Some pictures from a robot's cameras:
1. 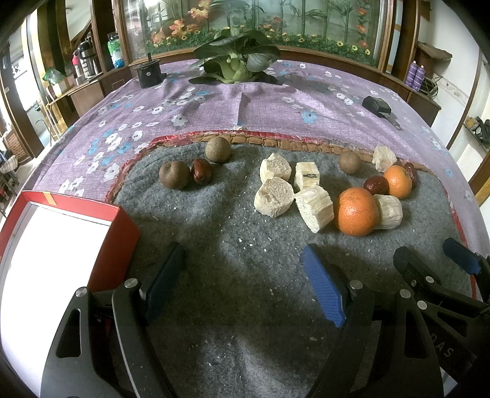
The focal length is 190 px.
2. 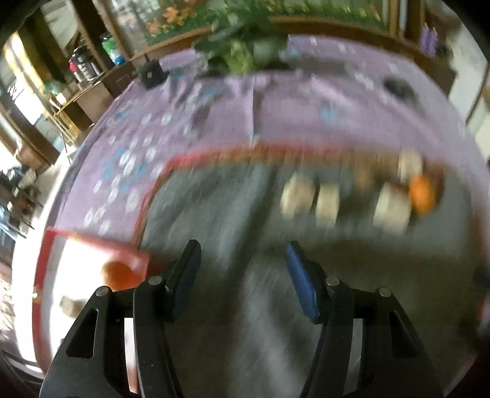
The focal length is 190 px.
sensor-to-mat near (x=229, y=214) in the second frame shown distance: 153 millimeters.
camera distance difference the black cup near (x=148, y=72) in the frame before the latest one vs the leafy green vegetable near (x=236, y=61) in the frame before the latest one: 64 millimeters.
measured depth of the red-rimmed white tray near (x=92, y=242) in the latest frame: 138 millimeters.
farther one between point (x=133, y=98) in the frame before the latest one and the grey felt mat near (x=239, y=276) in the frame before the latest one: Point (x=133, y=98) in the frame before the latest one.
